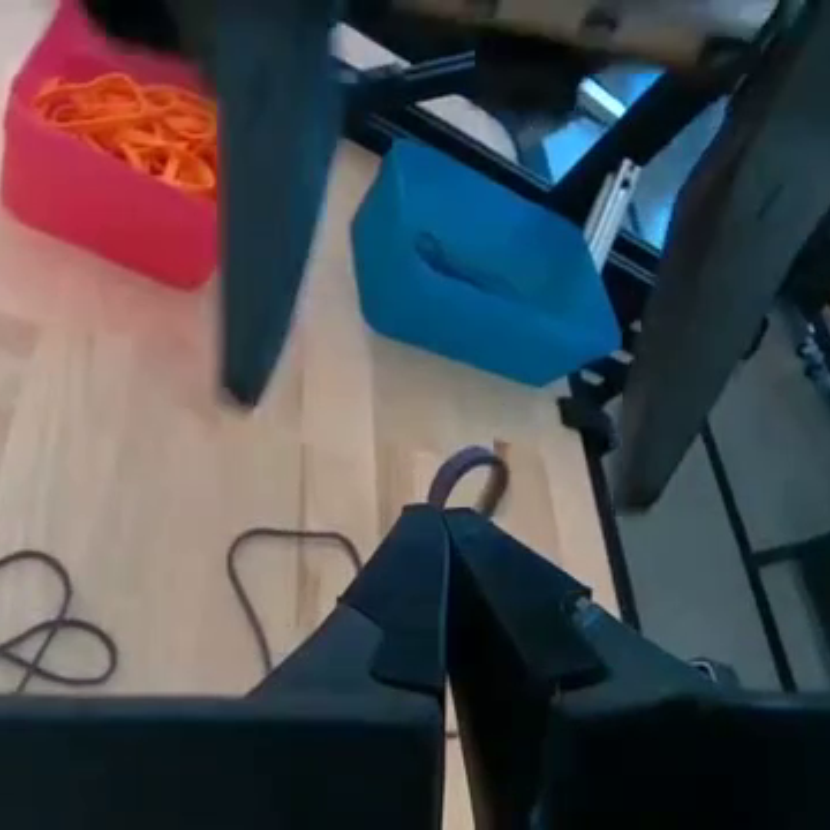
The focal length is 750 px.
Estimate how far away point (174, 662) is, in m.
0.305
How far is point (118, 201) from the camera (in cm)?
36.2
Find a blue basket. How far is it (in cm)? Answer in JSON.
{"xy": [443, 243], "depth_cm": 57.6}
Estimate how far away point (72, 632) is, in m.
0.290
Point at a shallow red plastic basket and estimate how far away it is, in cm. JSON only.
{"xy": [74, 192], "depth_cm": 35.8}
